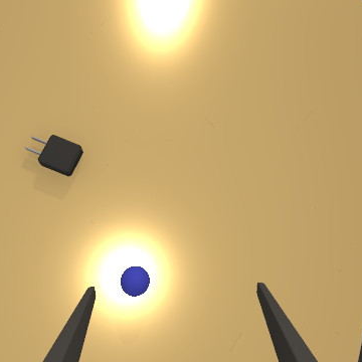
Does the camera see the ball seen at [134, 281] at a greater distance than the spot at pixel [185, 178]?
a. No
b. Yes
a. No
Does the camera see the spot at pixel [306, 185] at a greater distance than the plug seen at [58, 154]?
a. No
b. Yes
b. Yes
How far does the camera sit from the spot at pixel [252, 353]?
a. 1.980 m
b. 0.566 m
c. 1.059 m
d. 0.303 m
d. 0.303 m
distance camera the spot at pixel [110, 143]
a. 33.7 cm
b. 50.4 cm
a. 33.7 cm
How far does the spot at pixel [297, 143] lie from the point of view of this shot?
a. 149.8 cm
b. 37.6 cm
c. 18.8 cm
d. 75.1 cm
b. 37.6 cm
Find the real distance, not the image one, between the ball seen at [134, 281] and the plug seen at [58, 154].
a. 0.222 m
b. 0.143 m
b. 0.143 m
